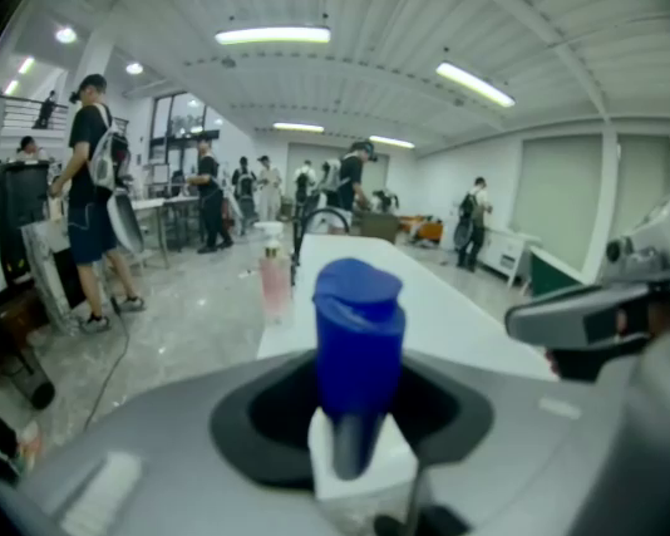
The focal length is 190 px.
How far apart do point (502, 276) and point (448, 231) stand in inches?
66.22

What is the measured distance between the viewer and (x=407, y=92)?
2.326 m

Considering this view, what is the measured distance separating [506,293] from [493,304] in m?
0.585

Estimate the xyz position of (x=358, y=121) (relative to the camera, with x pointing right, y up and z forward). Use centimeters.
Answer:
(50.3, 345.6, 371.0)

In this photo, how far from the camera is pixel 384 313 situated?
74mm

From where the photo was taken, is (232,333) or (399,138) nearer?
(232,333)

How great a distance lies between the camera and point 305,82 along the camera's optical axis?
2395mm

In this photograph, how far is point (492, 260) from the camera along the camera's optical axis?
2645 mm

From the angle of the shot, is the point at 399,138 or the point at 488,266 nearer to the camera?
the point at 488,266

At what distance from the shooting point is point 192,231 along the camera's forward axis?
118.13 inches

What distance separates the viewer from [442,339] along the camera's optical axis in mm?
460

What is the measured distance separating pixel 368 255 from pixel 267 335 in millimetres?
833

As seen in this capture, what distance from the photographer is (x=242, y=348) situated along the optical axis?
1.065 metres

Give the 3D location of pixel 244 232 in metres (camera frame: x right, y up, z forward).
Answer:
(-1.808, 0.679, 3.544)

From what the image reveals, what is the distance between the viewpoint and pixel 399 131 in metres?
3.795

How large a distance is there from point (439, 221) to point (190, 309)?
5.409 meters

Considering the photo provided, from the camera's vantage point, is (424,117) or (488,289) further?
(424,117)
